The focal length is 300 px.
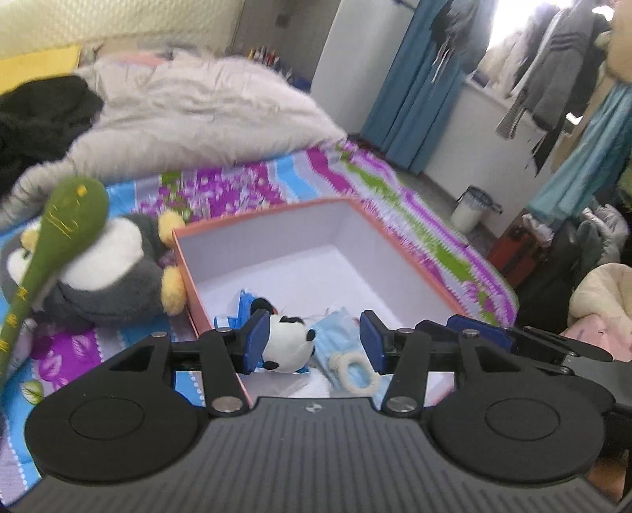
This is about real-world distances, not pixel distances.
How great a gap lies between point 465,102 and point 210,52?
1813 mm

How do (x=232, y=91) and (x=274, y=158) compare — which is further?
(x=232, y=91)

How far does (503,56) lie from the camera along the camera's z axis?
40.84 inches

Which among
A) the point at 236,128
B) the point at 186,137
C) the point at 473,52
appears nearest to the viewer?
the point at 186,137

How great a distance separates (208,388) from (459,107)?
7.927ft

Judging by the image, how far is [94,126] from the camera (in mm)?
547

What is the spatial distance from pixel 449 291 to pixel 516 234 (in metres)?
1.170

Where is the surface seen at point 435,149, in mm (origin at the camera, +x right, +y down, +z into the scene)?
(977, -802, 2178)

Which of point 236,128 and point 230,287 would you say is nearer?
point 230,287

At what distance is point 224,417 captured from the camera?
0.181ft

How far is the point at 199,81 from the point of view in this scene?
0.853 meters

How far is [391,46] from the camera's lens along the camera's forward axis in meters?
1.834

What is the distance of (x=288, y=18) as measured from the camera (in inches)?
64.16

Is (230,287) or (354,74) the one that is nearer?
(230,287)

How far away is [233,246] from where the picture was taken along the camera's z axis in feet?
1.416

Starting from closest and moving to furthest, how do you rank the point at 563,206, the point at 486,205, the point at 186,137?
the point at 186,137 < the point at 563,206 < the point at 486,205

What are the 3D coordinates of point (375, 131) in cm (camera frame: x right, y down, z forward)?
(51.1, -99.2, 234.9)

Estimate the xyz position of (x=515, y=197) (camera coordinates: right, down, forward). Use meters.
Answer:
(1.471, -0.374, 1.801)

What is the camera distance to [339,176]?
30.91 inches

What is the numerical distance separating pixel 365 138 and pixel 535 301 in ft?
6.141

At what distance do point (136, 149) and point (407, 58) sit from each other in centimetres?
219.7

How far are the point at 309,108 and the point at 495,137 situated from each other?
155.7cm

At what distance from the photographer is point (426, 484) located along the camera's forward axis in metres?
0.036
